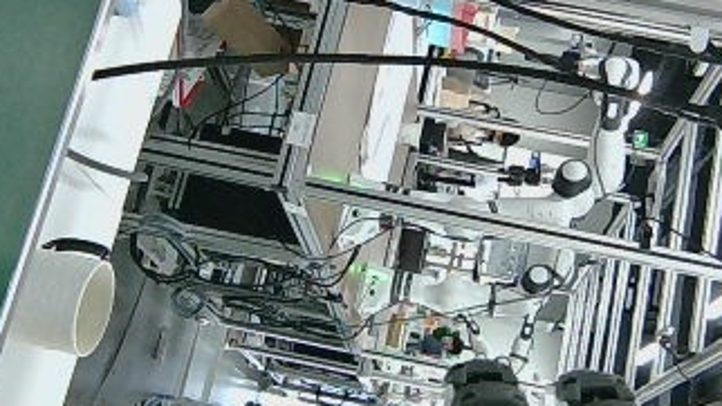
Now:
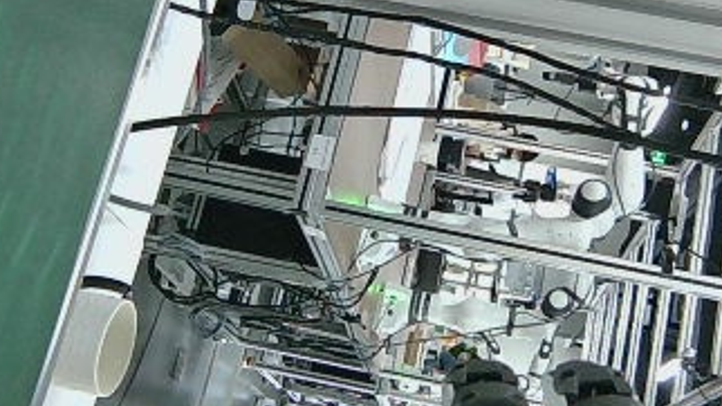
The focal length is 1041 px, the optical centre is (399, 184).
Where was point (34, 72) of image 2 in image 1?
out of view
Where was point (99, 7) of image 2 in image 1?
out of view
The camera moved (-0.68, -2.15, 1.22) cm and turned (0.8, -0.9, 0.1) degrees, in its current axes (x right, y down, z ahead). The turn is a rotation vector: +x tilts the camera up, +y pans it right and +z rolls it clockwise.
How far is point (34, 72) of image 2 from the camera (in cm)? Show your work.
In image 1: out of view, so can't triangulate
Depth ≈ 25.2 cm
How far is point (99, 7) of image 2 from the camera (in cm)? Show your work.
In image 1: out of view, so can't triangulate
Depth ≈ 28.4 cm
